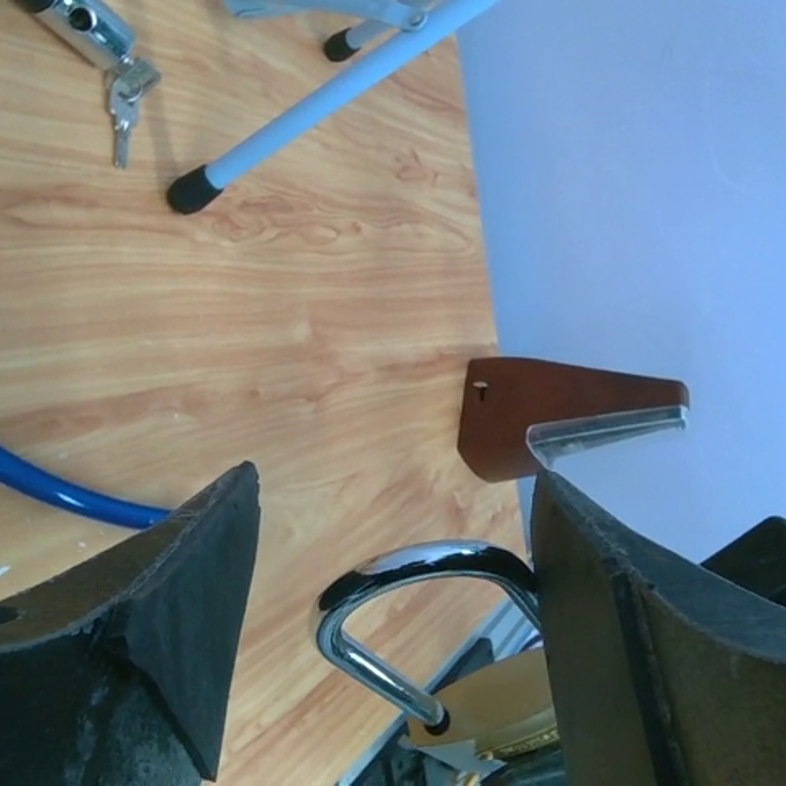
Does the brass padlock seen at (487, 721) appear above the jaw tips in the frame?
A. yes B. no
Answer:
B.
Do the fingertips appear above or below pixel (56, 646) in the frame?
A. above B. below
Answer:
A.
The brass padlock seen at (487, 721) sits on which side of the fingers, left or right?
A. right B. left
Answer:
A.
